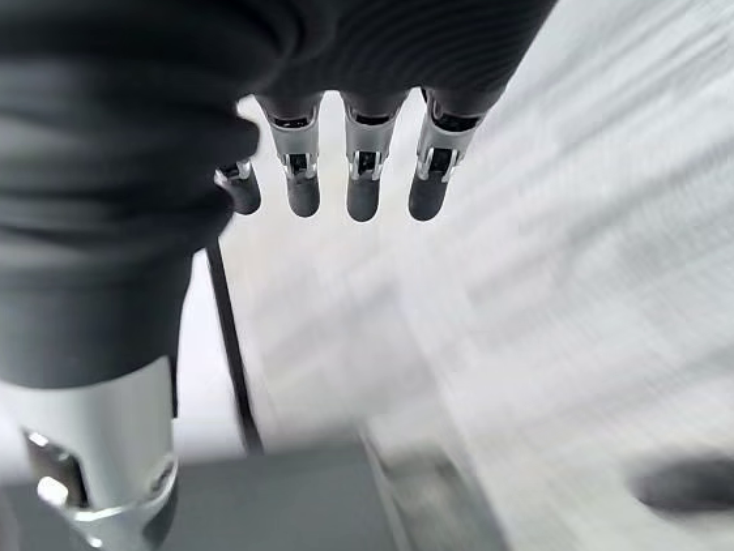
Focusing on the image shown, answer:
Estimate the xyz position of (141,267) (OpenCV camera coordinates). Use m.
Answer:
(-0.032, -0.001, 0.057)

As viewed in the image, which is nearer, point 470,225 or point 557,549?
point 557,549

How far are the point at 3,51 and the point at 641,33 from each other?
80.7 centimetres

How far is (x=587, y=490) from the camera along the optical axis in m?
0.553

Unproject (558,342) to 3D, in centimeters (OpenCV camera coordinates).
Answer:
(27.0, 9.7, 61.6)

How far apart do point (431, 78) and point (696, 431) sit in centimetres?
60.5

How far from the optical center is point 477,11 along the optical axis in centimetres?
7.1

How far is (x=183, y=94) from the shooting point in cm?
5.4

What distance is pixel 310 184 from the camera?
0.170m

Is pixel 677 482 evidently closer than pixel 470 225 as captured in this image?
Yes

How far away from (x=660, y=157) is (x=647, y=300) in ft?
0.632

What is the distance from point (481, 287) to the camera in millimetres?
698

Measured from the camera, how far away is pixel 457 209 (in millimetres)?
755

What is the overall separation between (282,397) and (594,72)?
81.5 centimetres

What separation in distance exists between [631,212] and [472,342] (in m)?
0.279

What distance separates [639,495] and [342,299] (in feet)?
1.837

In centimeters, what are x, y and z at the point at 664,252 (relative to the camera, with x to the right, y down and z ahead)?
(37.6, -2.7, 57.4)

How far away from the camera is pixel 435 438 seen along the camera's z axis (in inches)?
26.90

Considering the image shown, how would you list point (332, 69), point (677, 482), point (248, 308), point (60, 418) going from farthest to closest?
point (248, 308), point (677, 482), point (332, 69), point (60, 418)

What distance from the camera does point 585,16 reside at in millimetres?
704

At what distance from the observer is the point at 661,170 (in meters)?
0.597

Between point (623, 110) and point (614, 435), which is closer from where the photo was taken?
point (614, 435)

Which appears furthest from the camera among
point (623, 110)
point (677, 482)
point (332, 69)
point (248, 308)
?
point (248, 308)
